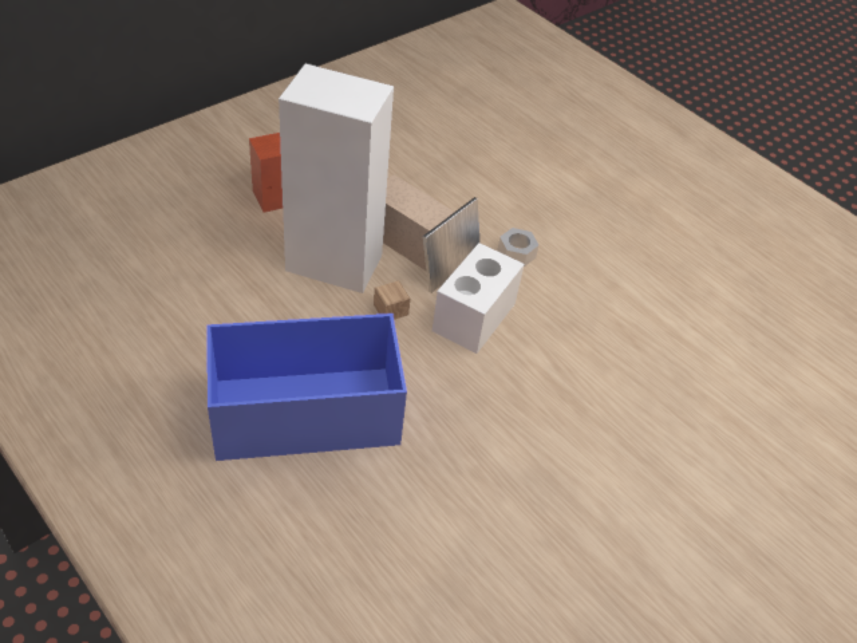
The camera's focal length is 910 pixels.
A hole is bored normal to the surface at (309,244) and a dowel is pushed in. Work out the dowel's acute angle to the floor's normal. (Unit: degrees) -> 90°
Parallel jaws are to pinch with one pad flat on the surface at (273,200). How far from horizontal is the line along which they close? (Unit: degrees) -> 0°
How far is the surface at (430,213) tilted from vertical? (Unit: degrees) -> 90°
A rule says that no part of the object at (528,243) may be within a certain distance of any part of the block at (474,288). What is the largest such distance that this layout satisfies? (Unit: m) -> 0.048 m
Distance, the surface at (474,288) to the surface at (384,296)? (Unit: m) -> 0.092 m
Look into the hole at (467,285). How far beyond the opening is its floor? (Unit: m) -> 0.022 m
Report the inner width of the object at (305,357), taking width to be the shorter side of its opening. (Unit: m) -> 0.086 m
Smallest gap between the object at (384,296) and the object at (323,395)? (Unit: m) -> 0.059 m
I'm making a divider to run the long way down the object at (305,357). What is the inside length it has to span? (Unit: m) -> 0.162 m
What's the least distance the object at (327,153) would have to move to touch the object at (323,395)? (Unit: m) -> 0.103 m
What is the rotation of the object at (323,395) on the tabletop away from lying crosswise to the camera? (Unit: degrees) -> 9°
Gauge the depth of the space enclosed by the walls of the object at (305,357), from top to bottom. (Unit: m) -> 0.078 m
